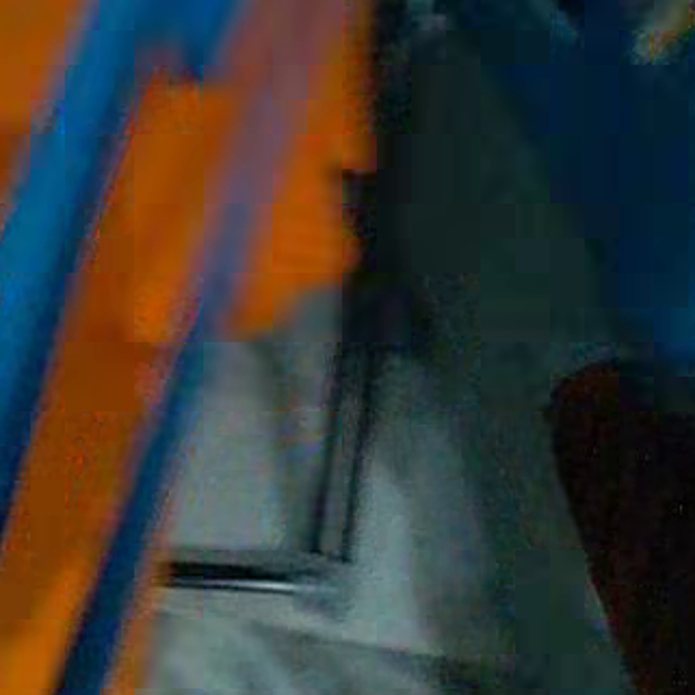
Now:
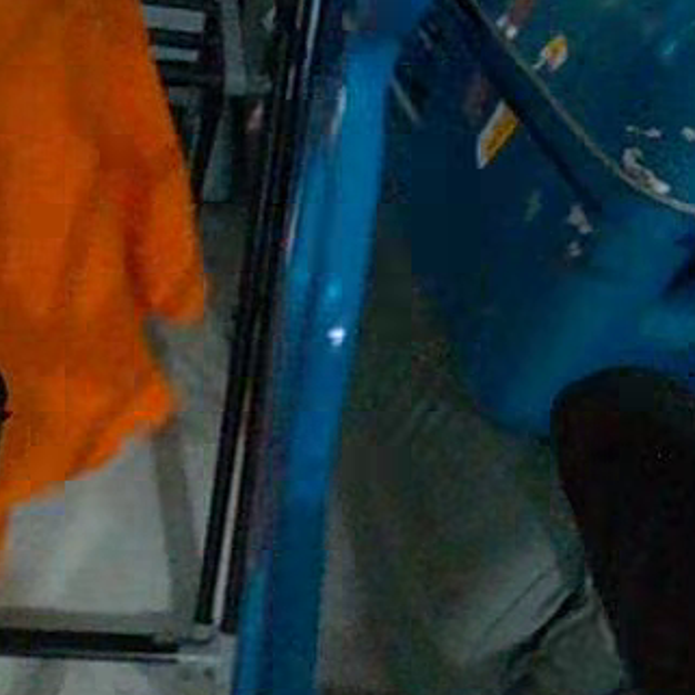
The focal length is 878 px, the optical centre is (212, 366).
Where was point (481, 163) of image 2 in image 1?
[642, 60]
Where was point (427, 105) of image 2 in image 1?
[583, 10]
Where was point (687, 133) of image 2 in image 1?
out of view
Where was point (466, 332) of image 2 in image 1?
[623, 253]
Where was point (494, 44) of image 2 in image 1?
out of view
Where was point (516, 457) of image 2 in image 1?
hidden
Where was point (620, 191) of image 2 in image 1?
out of view
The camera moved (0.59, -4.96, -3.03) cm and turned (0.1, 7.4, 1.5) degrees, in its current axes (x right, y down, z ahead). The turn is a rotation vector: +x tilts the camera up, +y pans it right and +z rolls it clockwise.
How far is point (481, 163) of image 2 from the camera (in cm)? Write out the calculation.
Match in image 1: (642, 60)
Lens distortion: small
With the camera's turn undone = (642, 60) rotated by (-0.1, -7.4, -1.5) degrees = (501, 68)
Shift in y = 68 - 163 = -95 px
Pixels from centre = 68 - 366 = -298 px
Depth = (focal length × move down - pixels from centre × move ahead) / shift = (878 × (-4.96) - (-298) × (-3.03)) / (-95) = (-4354.88 - 902.94) / (-95) = -5257.82 / (-95) = 55.3 cm
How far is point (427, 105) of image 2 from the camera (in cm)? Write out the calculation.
Match in image 1: (583, 10)
Lens distortion: small
With the camera's turn undone = (583, 10) rotated by (-0.1, -7.4, -1.5) degrees = (447, 19)
Shift in y = 19 - 105 = -86 px
Pixels from centre = 19 - 366 = -347 px
Depth = (focal length × move down - pixels from centre × move ahead) / shift = (878 × (-4.96) - (-347) × (-3.03)) / (-86) = (-4354.88 - 1051.41) / (-86) = -5406.29 / (-86) = 62.9 cm
